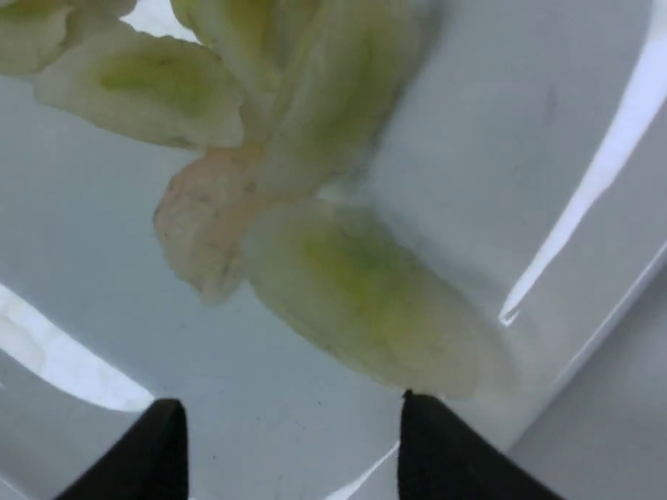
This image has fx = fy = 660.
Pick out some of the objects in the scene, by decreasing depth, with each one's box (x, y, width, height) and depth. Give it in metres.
- pale green dumpling: [35, 23, 209, 125], 0.165 m
- pale green dumpling: [242, 200, 259, 198], 0.160 m
- pale green dumpling: [258, 0, 163, 196], 0.147 m
- pale green dumpling: [171, 0, 111, 139], 0.145 m

